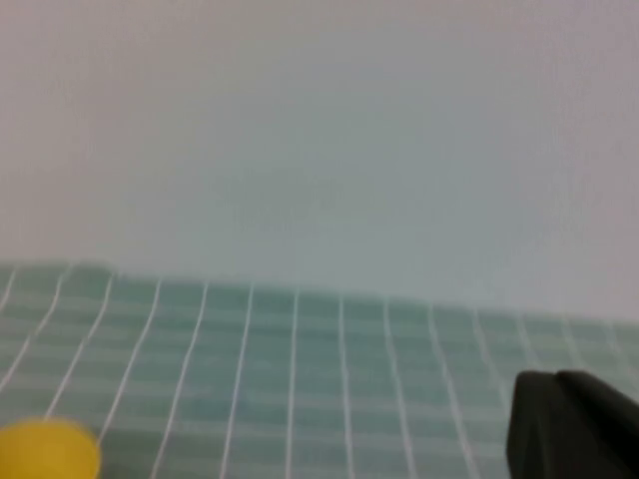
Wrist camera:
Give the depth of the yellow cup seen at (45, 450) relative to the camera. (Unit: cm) 37.1 cm.
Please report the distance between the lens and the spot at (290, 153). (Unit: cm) 57.0 cm.
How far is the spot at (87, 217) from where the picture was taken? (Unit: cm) 61.0 cm.
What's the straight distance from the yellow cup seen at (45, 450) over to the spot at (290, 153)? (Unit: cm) 32.4 cm.
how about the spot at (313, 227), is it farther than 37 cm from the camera Yes.
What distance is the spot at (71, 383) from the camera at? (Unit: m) 0.514 m.
